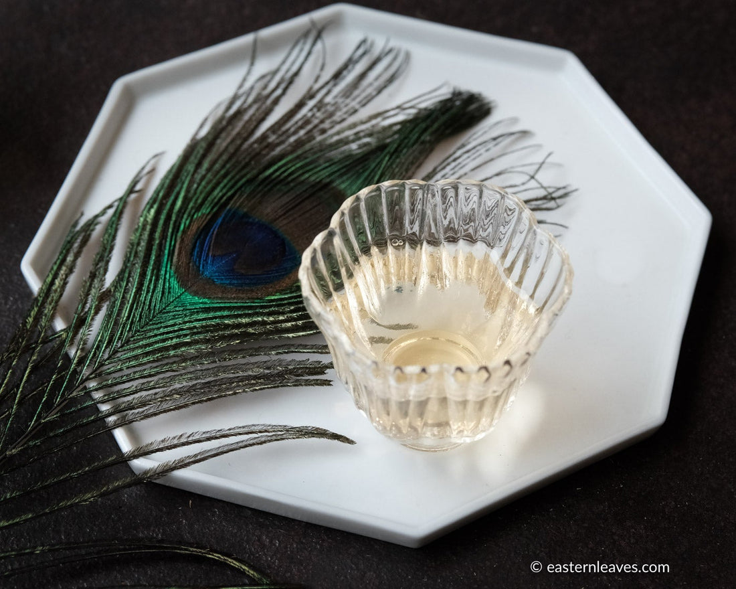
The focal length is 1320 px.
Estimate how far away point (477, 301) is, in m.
0.33
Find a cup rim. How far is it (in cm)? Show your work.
Location: (431, 368)
Opposite edges: (300, 284), (565, 302)
Span in pixels = √((565 - 300)² + (302 - 284)²) = 266 px
Real span ≈ 5.9 cm
Distance from the camera = focal length × real span / span in pixels = 1320 × 5.9 / 266 = 29.3 cm
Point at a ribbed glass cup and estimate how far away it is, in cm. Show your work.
Location: (433, 304)
Opposite edges: (425, 448), (442, 181)
Span in pixels = √((442 - 425)² + (448 - 181)²) = 268 px
Real span ≈ 6.6 cm
Distance from the camera = focal length × real span / span in pixels = 1320 × 6.6 / 268 = 32.5 cm
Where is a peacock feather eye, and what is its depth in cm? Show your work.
Location: (254, 240)
Opposite edges: (182, 284), (338, 189)
Span in pixels = √((338 - 182)² + (284 - 189)²) = 183 px
Real span ≈ 4.8 cm
Distance from the camera = focal length × real span / span in pixels = 1320 × 4.8 / 183 = 34.6 cm
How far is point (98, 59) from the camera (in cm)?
41.5
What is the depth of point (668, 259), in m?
0.35
